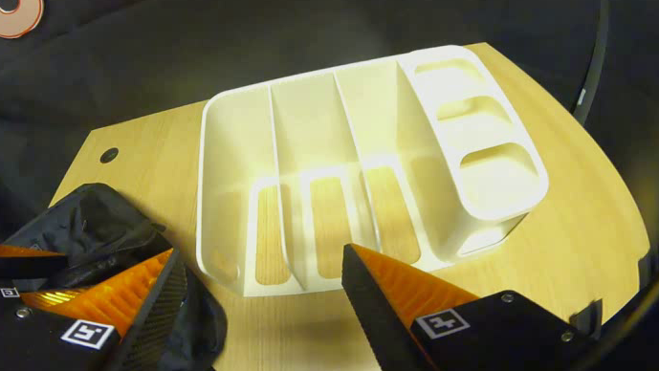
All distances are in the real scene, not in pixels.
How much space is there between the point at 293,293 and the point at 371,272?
10.90 inches

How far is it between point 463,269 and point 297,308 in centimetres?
20.9

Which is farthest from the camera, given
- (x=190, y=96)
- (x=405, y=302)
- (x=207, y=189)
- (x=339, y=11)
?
(x=190, y=96)

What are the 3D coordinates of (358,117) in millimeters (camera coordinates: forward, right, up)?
(412, 42, 104)

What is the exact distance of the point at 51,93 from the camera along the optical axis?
0.500 metres

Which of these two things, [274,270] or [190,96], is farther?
[190,96]

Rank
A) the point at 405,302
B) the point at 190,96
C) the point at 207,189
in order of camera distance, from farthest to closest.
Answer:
1. the point at 190,96
2. the point at 207,189
3. the point at 405,302

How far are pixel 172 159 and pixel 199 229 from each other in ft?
1.141

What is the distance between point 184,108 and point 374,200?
19.93 inches

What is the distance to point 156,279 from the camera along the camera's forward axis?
10.8cm

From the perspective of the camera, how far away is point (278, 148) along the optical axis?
43.0 centimetres

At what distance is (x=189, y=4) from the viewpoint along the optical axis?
395 mm

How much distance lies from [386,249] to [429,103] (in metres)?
0.213

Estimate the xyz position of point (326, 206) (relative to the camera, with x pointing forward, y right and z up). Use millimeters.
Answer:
(456, -3, -35)

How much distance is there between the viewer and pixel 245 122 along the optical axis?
1.269ft

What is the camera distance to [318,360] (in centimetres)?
31.3

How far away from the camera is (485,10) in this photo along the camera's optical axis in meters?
0.458

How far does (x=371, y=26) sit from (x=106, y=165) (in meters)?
0.671

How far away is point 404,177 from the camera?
459 mm

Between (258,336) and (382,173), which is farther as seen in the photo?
(382,173)

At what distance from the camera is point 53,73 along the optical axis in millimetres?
452

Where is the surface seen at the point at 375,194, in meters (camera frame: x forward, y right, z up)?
(0.456, 0.069, -0.017)

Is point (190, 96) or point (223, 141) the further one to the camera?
point (190, 96)
